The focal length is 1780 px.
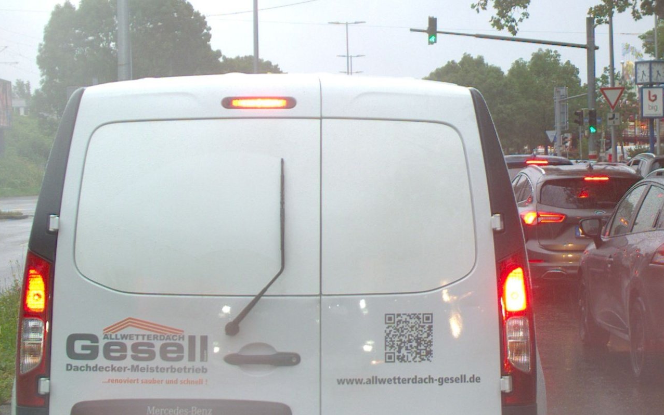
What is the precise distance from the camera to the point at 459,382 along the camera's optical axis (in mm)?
5501

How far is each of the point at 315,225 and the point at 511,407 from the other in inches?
32.4

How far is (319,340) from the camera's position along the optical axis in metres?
5.48

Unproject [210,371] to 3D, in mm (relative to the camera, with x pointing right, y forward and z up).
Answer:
(-373, 5480, -497)

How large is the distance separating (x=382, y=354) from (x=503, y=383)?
390mm

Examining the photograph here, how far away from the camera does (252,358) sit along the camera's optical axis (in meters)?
5.50

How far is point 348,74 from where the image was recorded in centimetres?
555

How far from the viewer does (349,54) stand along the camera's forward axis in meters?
5.55

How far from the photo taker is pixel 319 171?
5.51 metres

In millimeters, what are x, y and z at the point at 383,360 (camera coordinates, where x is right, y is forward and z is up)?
(158, 5472, -467)

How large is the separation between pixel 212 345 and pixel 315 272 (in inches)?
15.4

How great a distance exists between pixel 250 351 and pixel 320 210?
0.48 m

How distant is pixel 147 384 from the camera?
550cm

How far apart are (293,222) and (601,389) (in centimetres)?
108

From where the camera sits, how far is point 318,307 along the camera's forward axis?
548 cm

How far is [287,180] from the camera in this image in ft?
18.1

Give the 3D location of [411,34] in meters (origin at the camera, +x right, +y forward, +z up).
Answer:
(0.24, 5.49, 0.53)

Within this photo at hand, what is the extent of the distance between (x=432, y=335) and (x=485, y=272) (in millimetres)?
257
